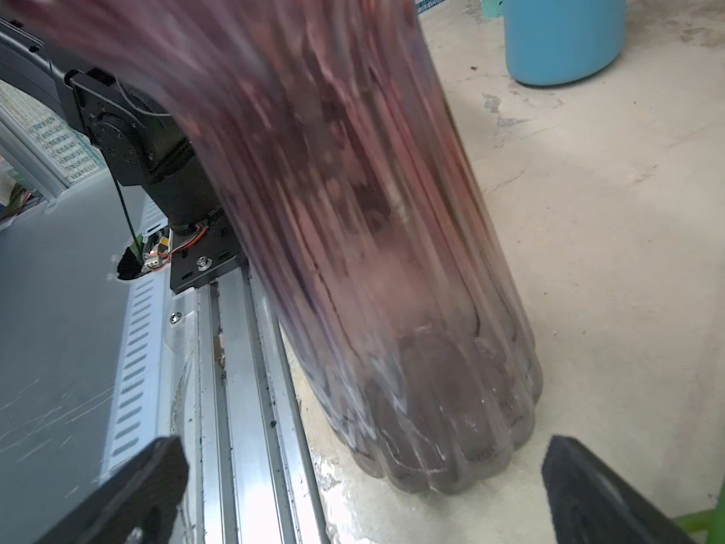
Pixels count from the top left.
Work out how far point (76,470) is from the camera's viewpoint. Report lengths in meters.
0.26 m
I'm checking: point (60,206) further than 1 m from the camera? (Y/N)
N
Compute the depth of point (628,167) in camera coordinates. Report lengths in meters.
0.26 m
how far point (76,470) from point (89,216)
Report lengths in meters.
0.37 m
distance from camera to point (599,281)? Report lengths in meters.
0.22 m
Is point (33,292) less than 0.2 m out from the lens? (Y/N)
N
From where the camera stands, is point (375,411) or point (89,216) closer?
Point (375,411)
